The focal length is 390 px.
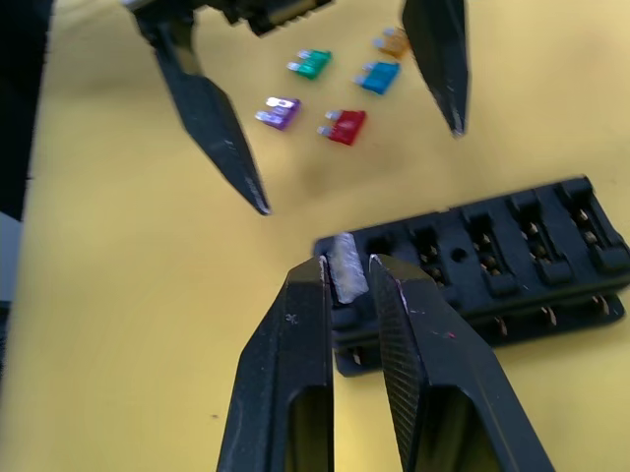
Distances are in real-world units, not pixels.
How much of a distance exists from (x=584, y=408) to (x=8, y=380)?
0.22 m

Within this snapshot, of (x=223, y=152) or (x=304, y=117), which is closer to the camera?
(x=223, y=152)

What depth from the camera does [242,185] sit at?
0.13 metres

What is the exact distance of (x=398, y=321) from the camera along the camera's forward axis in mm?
72

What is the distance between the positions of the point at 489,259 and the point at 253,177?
0.08 m

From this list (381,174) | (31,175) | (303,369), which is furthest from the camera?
(31,175)

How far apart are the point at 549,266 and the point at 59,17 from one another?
0.37 m

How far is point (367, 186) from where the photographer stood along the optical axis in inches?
6.29

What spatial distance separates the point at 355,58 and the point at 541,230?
0.12 metres

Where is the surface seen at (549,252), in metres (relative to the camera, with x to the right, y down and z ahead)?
(0.069, 0.006, 0.112)

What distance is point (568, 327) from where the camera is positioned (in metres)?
0.11

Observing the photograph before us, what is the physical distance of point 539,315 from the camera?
11.5 centimetres

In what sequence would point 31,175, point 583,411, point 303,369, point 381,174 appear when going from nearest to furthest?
1. point 303,369
2. point 583,411
3. point 381,174
4. point 31,175

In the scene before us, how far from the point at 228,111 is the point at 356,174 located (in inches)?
2.33

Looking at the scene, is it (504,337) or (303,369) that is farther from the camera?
(504,337)

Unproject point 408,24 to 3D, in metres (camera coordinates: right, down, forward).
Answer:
(0.035, -0.078, 0.143)

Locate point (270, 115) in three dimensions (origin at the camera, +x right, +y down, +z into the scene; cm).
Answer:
(-2.2, -5.7, 18.7)

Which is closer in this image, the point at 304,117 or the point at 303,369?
the point at 303,369

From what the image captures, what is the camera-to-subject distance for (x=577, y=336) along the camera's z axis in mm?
117

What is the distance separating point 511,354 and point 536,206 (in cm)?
4.7

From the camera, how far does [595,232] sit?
11.1 centimetres

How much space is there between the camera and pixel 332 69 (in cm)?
19.3

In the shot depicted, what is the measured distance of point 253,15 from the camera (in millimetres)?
139
